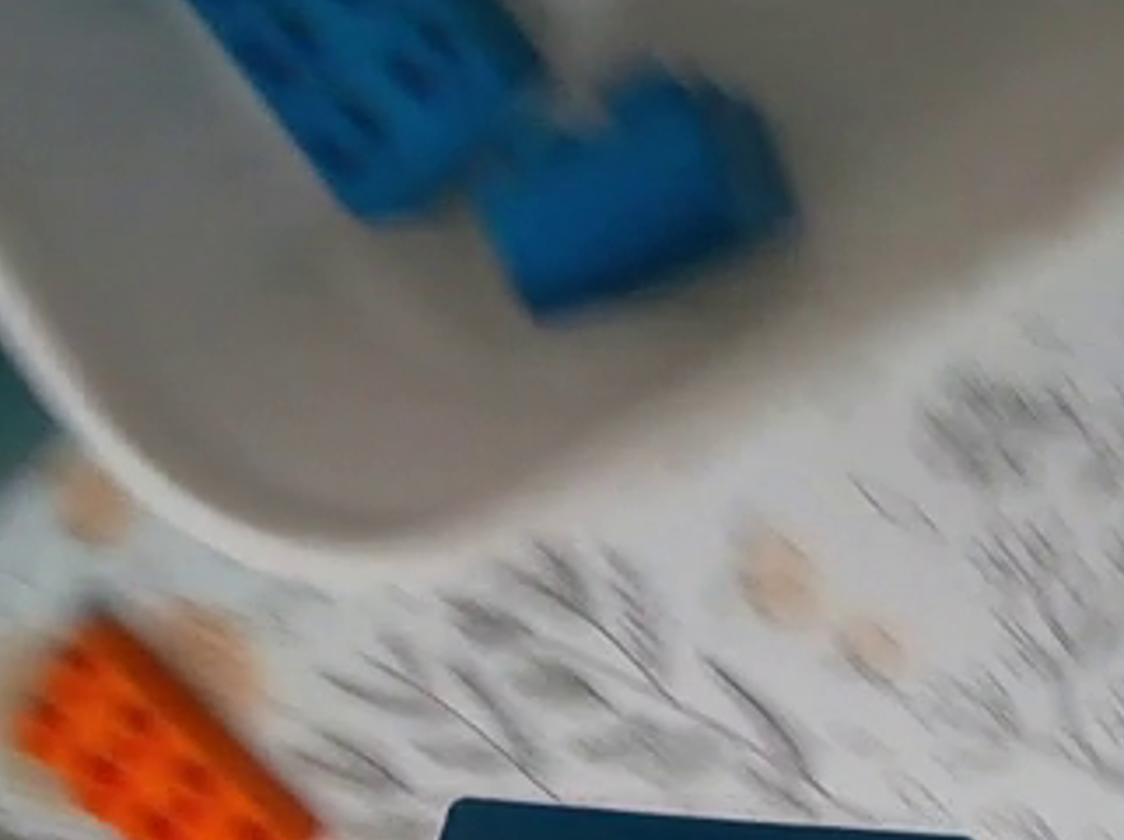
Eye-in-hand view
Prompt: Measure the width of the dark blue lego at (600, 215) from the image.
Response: roughly 20 mm

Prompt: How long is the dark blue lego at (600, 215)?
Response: I make the dark blue lego at (600, 215) about 39 mm.

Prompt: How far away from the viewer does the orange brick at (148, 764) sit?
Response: Looks like 262 mm.

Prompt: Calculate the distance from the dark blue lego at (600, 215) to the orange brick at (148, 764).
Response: They're about 150 mm apart.

